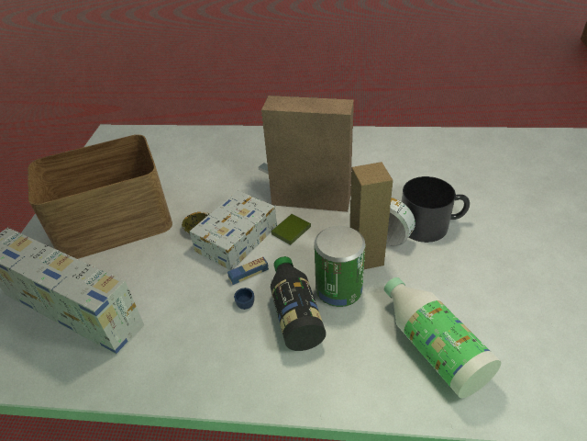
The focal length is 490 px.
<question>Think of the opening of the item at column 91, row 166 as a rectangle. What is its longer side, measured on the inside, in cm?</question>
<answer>20</answer>
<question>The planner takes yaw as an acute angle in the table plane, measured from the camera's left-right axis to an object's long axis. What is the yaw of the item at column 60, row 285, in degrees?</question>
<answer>29</answer>
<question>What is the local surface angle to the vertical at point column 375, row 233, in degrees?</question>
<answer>0</answer>
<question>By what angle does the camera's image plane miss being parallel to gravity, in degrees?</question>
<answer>42</answer>
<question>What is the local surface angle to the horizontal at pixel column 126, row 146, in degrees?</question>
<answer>90</answer>
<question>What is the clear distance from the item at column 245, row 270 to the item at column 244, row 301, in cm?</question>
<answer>3</answer>
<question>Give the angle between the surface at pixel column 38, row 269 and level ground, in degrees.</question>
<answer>0</answer>
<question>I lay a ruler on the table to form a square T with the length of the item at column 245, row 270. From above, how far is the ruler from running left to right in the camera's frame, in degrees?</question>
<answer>64</answer>
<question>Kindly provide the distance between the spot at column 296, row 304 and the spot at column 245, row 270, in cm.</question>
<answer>14</answer>
